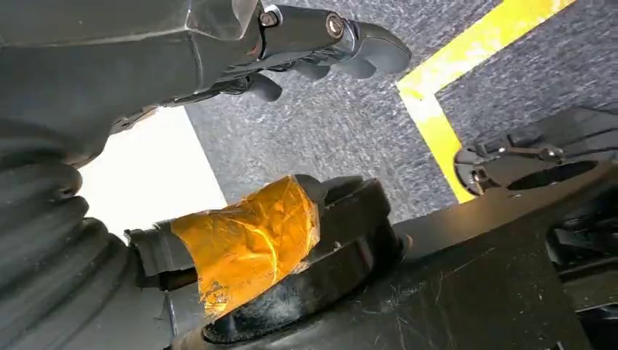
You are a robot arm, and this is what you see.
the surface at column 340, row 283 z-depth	4.8 in
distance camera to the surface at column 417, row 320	4.7 in
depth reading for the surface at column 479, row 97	22.0 in
